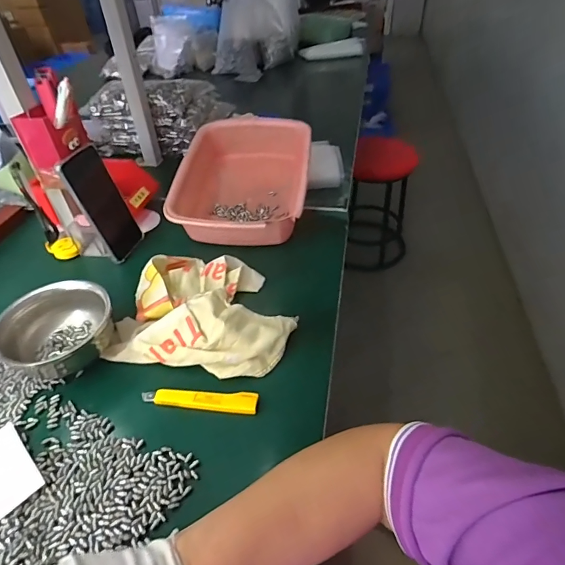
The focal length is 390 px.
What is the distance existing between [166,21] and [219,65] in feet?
0.858

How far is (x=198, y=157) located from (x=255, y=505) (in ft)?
1.895

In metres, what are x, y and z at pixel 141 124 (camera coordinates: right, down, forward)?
(-0.298, -0.332, 0.819)

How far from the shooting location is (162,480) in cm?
36.9

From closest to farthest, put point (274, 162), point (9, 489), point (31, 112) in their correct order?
point (9, 489) < point (31, 112) < point (274, 162)

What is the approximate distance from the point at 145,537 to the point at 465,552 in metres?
0.255

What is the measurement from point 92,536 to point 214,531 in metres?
0.130

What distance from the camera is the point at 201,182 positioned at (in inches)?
27.64

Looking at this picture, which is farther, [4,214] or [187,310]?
[4,214]

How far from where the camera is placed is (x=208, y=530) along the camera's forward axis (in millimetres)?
287

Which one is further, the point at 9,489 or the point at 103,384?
the point at 103,384

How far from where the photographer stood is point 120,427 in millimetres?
415

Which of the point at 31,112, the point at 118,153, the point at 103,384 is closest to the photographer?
the point at 103,384

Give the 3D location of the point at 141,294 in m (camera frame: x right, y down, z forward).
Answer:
(-0.188, 0.016, 0.520)

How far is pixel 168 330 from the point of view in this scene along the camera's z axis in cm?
46.4

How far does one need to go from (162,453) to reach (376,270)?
5.007 ft

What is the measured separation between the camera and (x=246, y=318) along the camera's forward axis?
1.541 ft

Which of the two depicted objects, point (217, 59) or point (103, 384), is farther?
point (217, 59)

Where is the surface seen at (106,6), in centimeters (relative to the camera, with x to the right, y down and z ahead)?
(-30.9, -48.6, 68.3)

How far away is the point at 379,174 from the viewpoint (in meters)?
1.619

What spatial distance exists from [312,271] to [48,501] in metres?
0.521

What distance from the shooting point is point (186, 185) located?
65.3 centimetres

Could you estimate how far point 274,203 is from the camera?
2.347 feet
